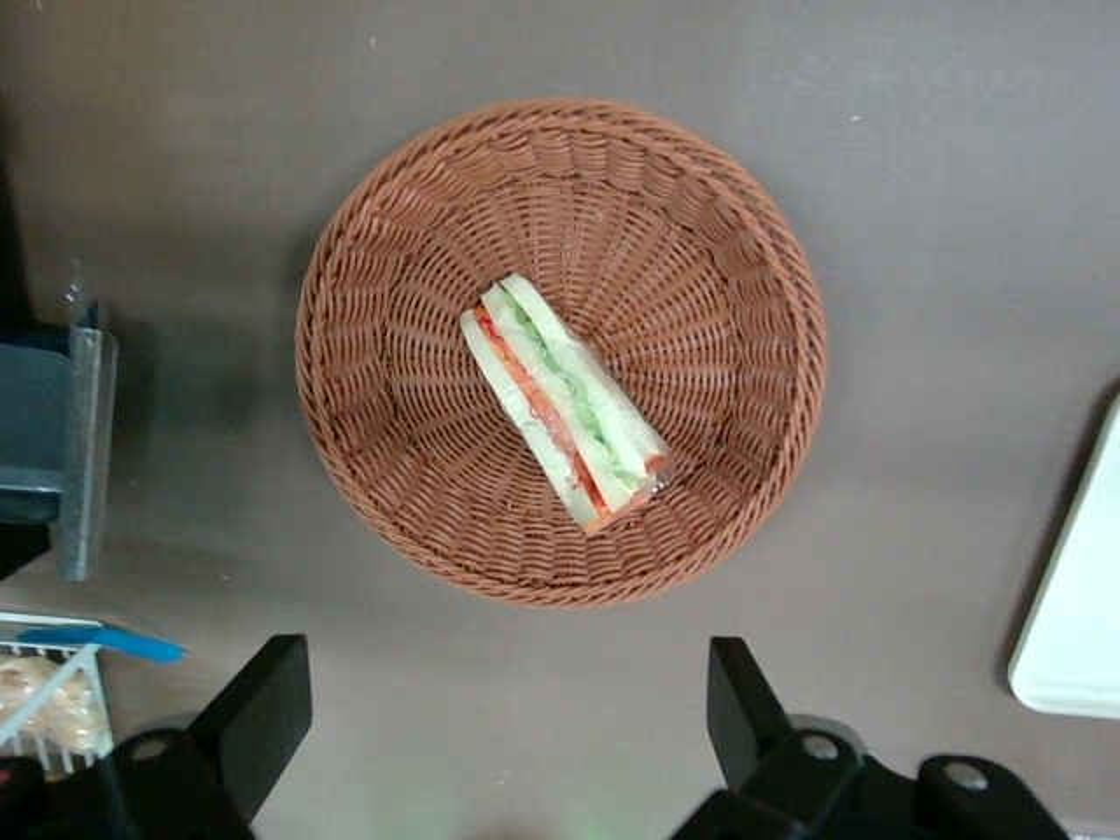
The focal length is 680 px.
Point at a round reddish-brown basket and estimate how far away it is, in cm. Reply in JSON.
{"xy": [350, 350], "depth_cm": 40.1}
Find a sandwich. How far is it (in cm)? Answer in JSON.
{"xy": [564, 405], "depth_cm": 33.9}
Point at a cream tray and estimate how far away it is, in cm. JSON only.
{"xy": [1078, 595], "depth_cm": 46.8}
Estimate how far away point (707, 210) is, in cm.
35.8
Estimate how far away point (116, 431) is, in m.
0.46
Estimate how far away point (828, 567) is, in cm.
47.6
